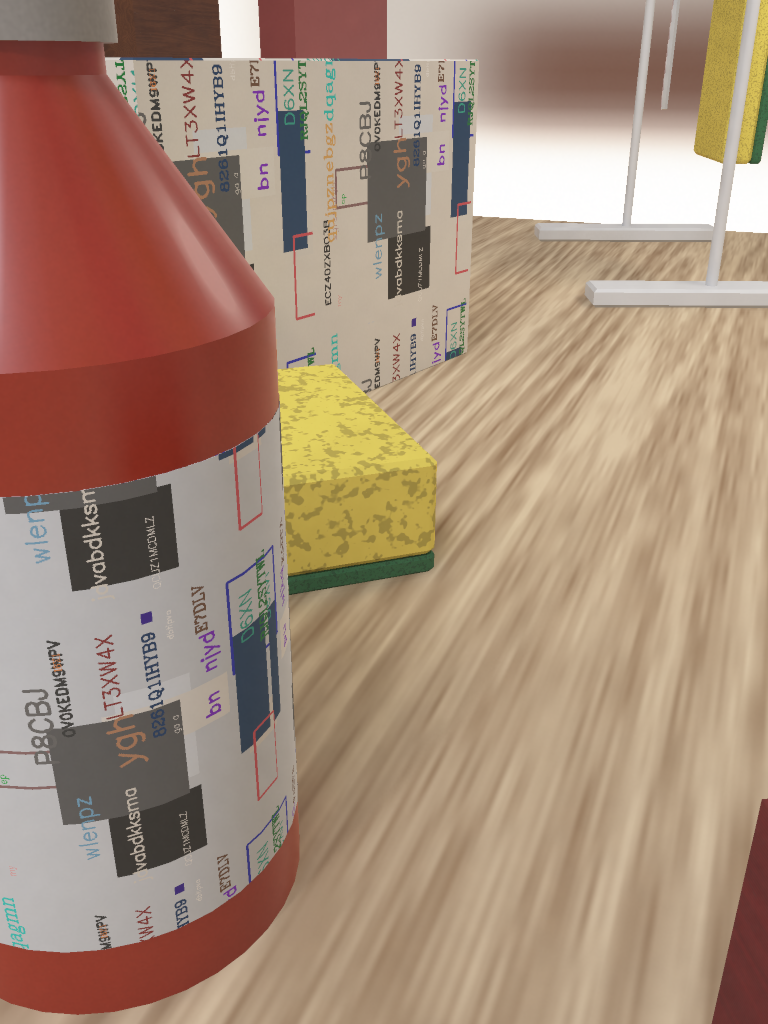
which farther the surface at (189, 843) or the surface at (11, 462) - The surface at (189, 843)
larger camera distance the surface at (298, 729) or the surface at (194, 866) - The surface at (298, 729)
the surface at (164, 473) distance to camera - 5.0 in
the surface at (646, 782) camera range - 8.4 in
the surface at (687, 512) observed depth - 13.4 in
real distance the surface at (298, 729) to the surface at (687, 512) - 7.0 in
